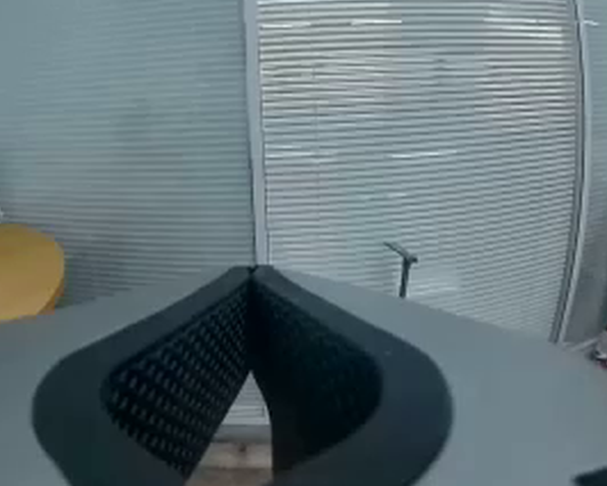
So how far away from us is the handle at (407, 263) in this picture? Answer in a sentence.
The handle at (407, 263) is at a depth of 95.5 cm.

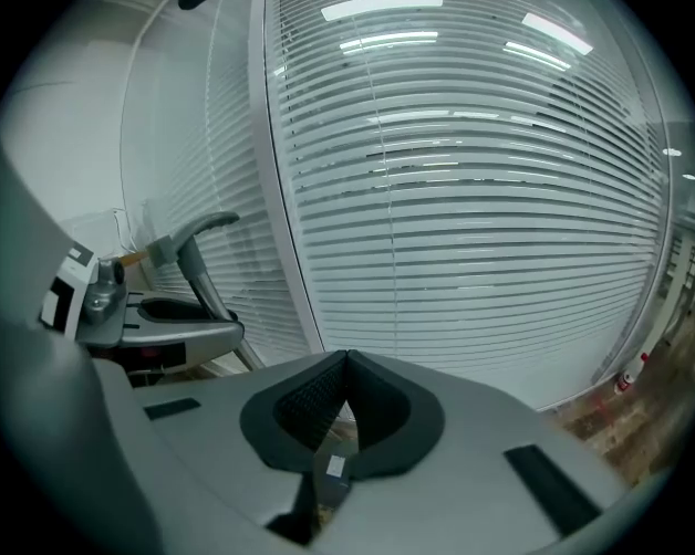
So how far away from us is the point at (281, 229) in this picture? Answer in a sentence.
The point at (281, 229) is at a depth of 25.2 cm.

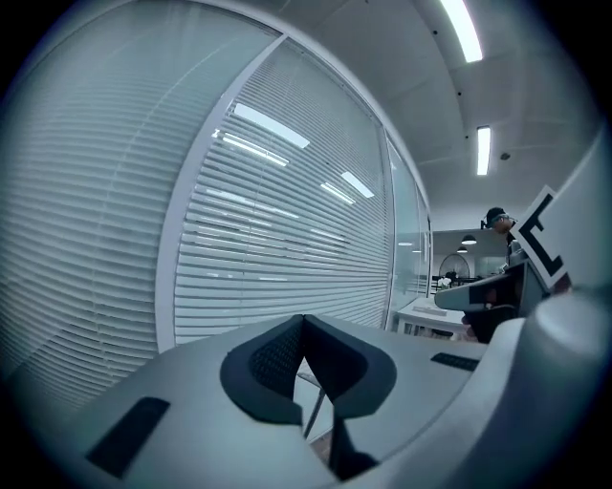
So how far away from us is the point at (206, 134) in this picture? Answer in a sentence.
The point at (206, 134) is at a depth of 22.6 cm.

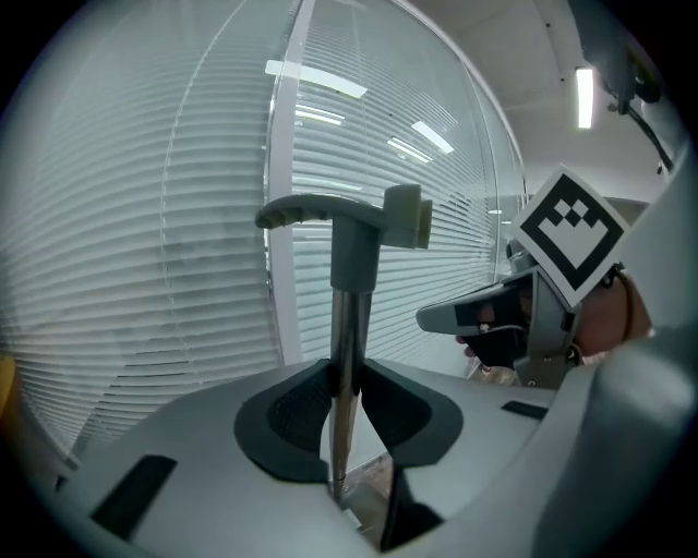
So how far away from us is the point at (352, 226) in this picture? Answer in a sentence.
The point at (352, 226) is at a depth of 7.6 cm.

